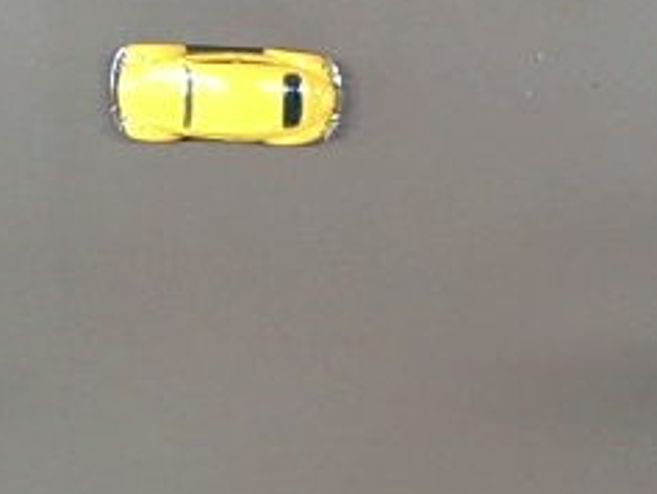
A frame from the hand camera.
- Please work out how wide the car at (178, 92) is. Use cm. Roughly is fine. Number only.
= 4
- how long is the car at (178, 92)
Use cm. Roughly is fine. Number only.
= 11
